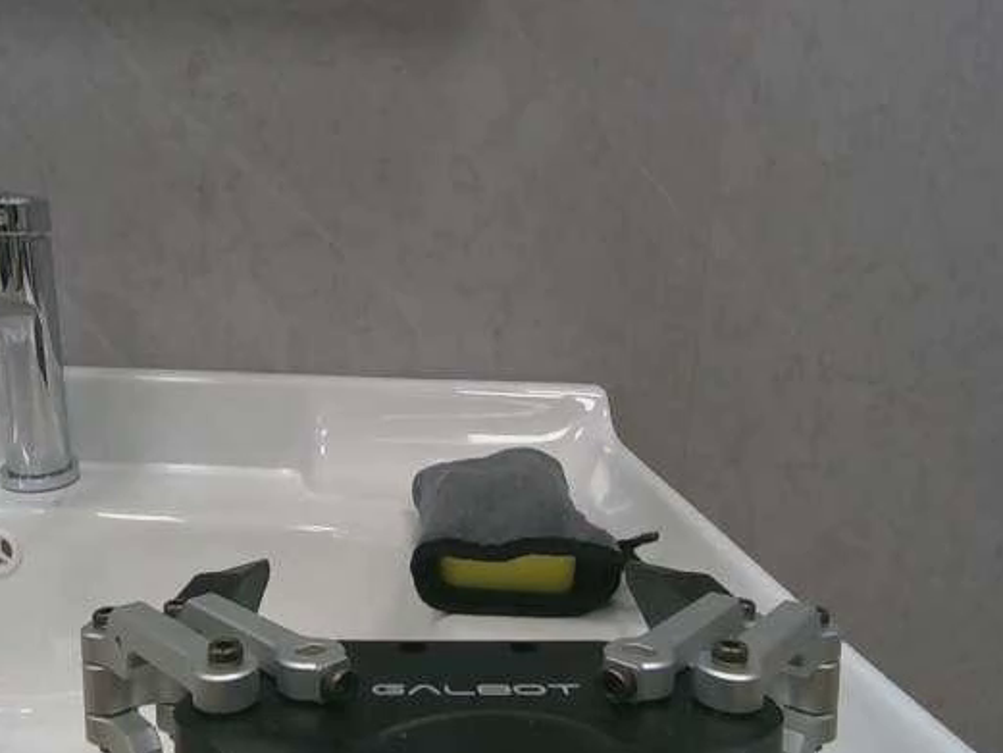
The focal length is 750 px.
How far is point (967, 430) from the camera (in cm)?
60.2
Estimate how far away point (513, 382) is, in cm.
57.1
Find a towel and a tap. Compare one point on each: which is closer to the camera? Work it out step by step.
Towel: at (513, 534), depth ≈ 35.0 cm
Tap: at (14, 343), depth ≈ 47.2 cm
Comparison: 35.0 < 47.2
Closer to the camera: towel
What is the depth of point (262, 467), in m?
0.550
